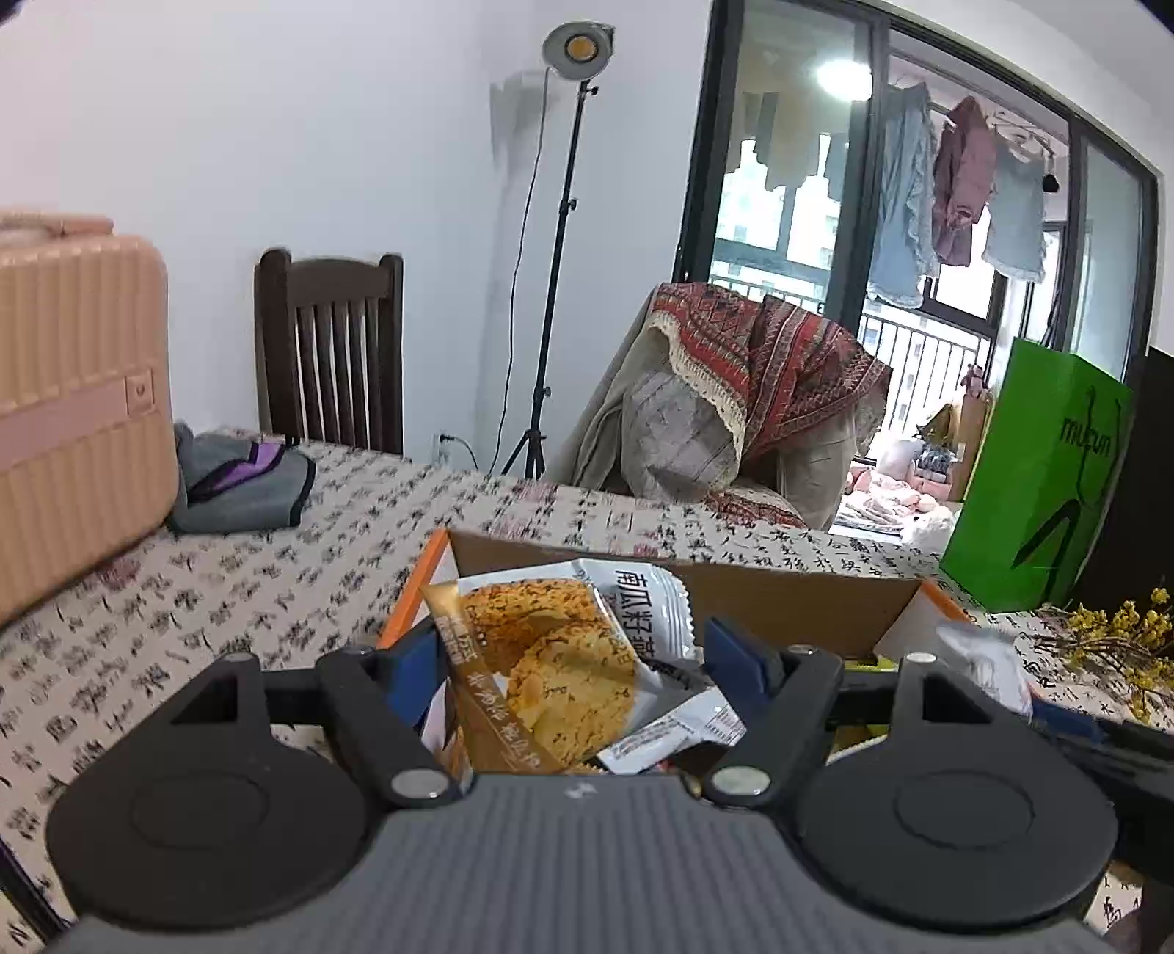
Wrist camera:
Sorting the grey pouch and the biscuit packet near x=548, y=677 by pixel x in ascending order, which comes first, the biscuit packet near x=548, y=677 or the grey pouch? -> the grey pouch
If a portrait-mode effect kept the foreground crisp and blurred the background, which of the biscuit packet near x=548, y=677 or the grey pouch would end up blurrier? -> the grey pouch
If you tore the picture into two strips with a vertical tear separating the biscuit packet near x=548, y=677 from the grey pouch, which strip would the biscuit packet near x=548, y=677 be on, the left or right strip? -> right
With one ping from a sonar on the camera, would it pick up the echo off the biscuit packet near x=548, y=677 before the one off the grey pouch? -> yes
